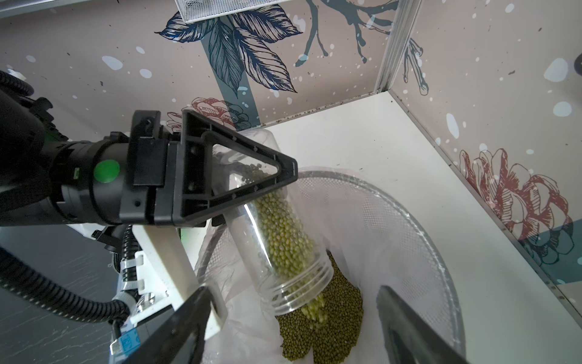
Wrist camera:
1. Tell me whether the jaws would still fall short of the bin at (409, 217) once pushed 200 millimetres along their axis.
No.
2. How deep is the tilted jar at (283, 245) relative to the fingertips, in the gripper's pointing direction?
Close to 0.049 metres.
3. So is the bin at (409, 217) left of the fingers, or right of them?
Easy: right.
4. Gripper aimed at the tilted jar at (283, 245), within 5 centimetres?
Yes.
